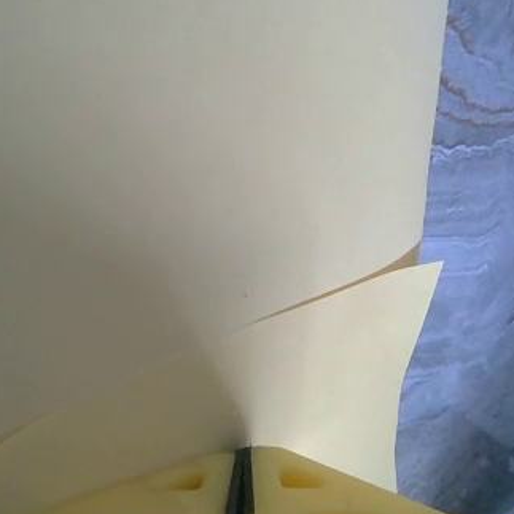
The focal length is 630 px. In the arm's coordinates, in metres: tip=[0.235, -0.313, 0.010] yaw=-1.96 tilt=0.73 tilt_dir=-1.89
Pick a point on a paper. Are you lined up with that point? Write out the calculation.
Paper: pixel (58, 123)
Going straight down, the gripper lands at: (230, 477)
Error right in the picture ≈ -0.022 m
Error up in the picture ≈ 0.057 m
Picture right, in the arm's axes = (cos(yaw), sin(yaw)) = (cos(-1.96), sin(-1.96)) = (-0.379, -0.925)
Picture up, in the arm's axes = (-sin(yaw), cos(yaw)) = (0.925, -0.379)
Move = error right × picture right + error up × picture up = -0.022 × (-0.379, -0.925) + 0.057 × (0.925, -0.379) = (0.061, -0.001) m
Target = tip + move = (0.235, -0.313) + (0.061, -0.001) = (0.296, -0.314) m
Length of the move = √(0.061² + (-0.001)²) = 0.061 m
Lined up (within 0.02 m)? 0.061 ≥ 0.02, so no
